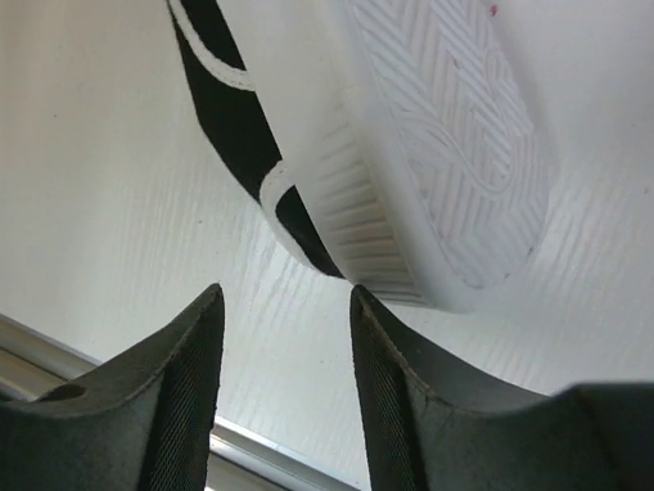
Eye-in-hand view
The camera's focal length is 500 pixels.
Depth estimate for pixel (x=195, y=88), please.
roughly 205 millimetres
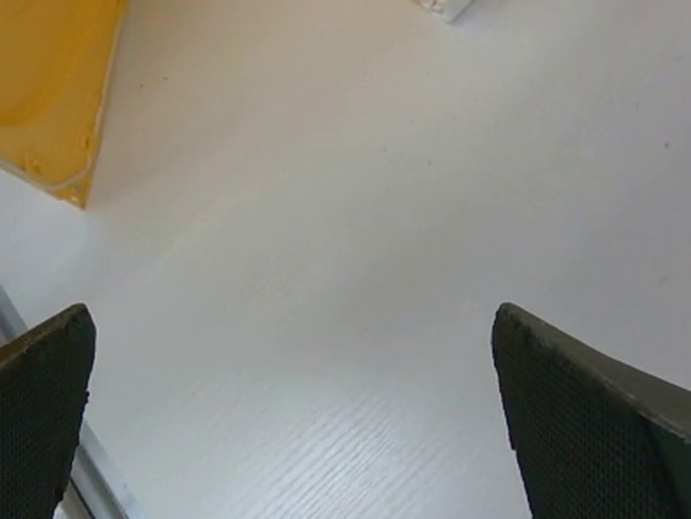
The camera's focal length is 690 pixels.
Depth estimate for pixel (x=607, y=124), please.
roughly 380 millimetres
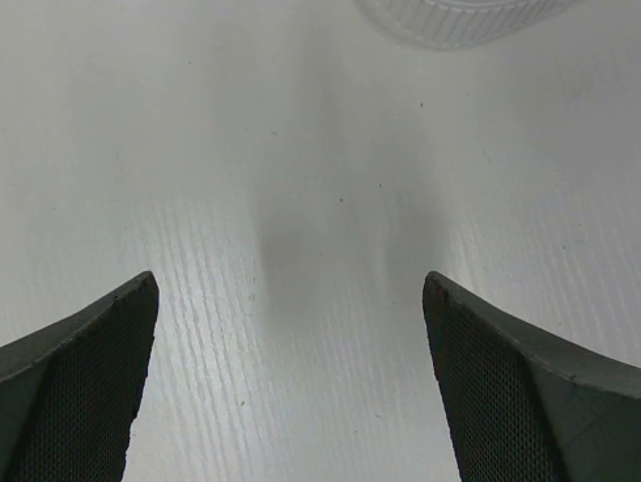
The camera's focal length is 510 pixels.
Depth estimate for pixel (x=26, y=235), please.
roughly 212 millimetres
